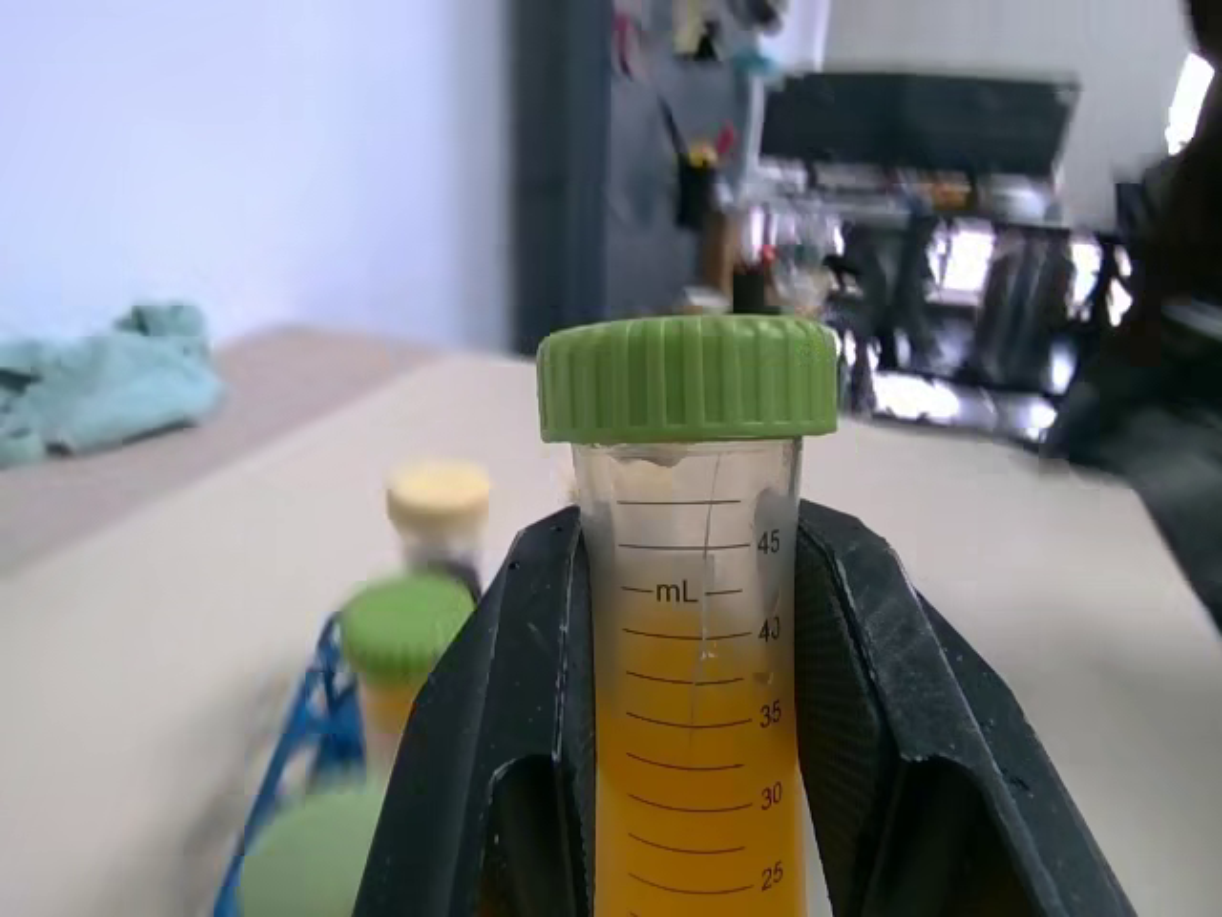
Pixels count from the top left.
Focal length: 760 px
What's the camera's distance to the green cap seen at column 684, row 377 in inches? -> Around 2.9 inches
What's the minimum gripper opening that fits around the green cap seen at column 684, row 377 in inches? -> Around 0.5 inches
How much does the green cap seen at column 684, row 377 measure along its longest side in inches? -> Around 1.3 inches
